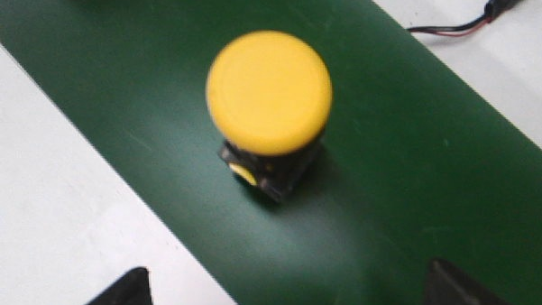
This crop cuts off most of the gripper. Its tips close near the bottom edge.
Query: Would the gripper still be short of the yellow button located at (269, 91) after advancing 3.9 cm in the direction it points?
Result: No.
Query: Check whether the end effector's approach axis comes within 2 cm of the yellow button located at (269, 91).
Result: No.
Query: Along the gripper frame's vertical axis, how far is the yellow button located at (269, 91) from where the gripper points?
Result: 5.1 cm up.
